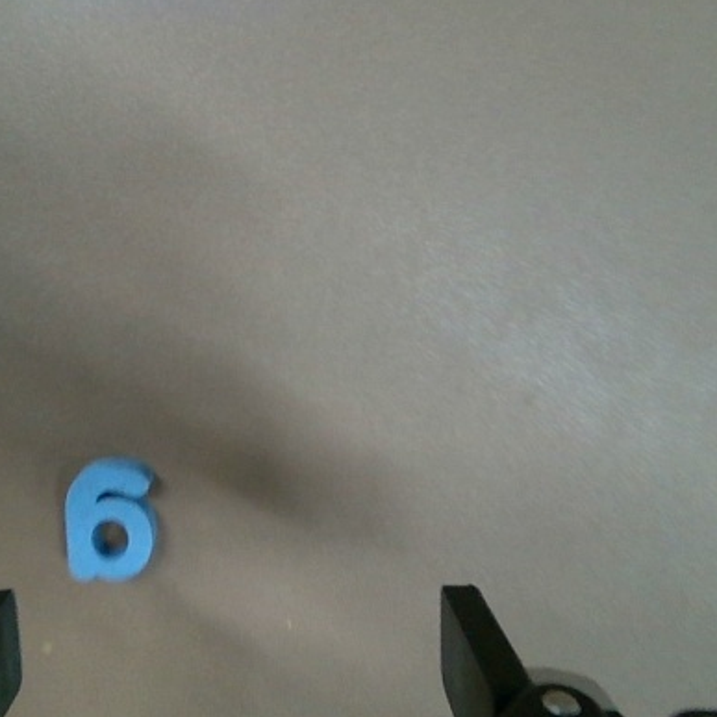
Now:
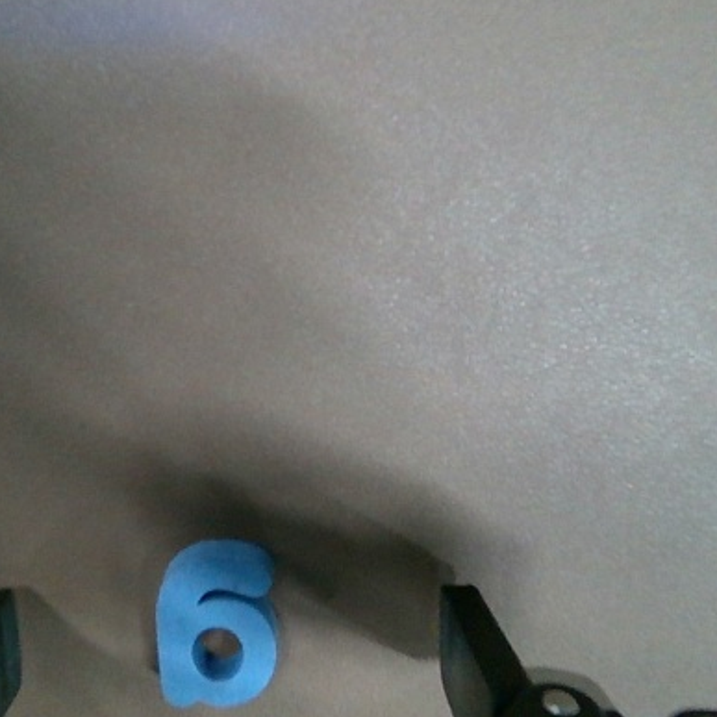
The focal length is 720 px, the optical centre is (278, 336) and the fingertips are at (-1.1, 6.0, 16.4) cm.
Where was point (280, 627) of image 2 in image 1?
[157, 519]
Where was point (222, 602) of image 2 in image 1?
[113, 501]
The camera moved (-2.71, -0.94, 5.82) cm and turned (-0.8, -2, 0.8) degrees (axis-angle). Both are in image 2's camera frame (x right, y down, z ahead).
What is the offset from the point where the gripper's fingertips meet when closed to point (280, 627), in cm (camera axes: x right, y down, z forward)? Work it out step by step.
Same point in image 1: (157, 519)
Lens distortion: small
Without the rotation = (157, 519) rotated by (0.8, 2, -0.8) degrees = (186, 509)
Parallax in y = 509 − 627 = -118 px
Pixels from centre = 509 − 336 = 173 px
Depth = (focal length × move down − pixels from centre × move ahead) ÷ parallax = (720 × (-0.94) − 173 × 5.82) ÷ (-118) = (-676.8 − 1006.86) ÷ (-118) = -1683.66 ÷ (-118) = 14.3 cm
Right of the camera = (x − centre x) × depth ÷ focal length = (280 − 278) × 14.3 ÷ 720 = 0.0 cm
Down from the camera = (y − centre y) × depth ÷ focal length = (627 − 336) × 14.3 ÷ 720 = 5.8 cm
From the fingertips = (right, down, depth) − fingertips = (0.0, 5.8, 14.3) − (-1.1, 6.0, 16.4) = (1.1, -0.2, -2.1) cm
Would the fingertips close on that exact spot? yes
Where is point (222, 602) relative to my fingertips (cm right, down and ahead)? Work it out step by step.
Same point in image 1: (113, 501)
Lens distortion: small
Without the rotation = (113, 501) rotated by (0.8, 2, -0.8) degrees = (142, 491)
Parallax in y = 491 − 602 = -111 px
Pixels from centre = 491 − 336 = 155 px
Depth = (focal length × move down − pixels from centre × move ahead) ÷ parallax = (720 × (-0.94) − 155 × 5.82) ÷ (-111) = (-676.8 − 902.1) ÷ (-111) = -1578.9 ÷ (-111) = 14.2 cm
Right of the camera = (x − centre x) × depth ÷ focal length = (222 − 278) × 14.2 ÷ 720 = -1.1 cm
Down from the camera = (y − centre y) × depth ÷ focal length = (602 − 336) × 14.2 ÷ 720 = 5.2 cm
From the fingertips = (right, down, depth) − fingertips = (-1.1, 5.2, 14.2) − (-1.1, 6.0, 16.4) = (0.0, -0.8, -2.2) cm
Would the fingertips close on that exact spot? yes
